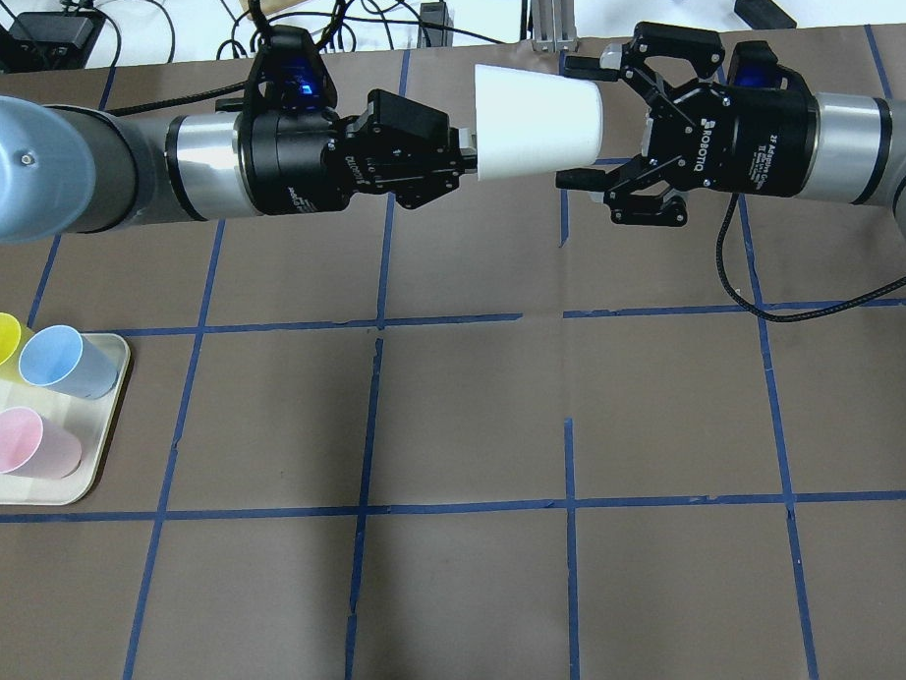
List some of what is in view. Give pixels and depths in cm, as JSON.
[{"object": "pink plastic cup", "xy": [19, 439], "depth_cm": 81.1}, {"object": "black power adapter", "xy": [752, 5], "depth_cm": 116.8}]
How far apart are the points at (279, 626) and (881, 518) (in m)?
0.674
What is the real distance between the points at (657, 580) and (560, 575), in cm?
10.6
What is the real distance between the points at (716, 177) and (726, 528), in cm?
43.9
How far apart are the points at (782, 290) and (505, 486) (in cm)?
42.8
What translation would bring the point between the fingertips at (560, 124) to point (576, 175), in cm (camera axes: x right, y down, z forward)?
1.2, 3.1, 2.7
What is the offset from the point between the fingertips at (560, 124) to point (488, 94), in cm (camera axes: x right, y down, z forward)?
-4.7, -0.3, -5.6
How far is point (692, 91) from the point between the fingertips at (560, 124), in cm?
9.6
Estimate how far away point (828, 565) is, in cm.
74.5
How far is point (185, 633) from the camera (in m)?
0.748
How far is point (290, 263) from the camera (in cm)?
94.0
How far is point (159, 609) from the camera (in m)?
0.763
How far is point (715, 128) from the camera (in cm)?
48.2
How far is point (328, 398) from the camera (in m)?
0.856
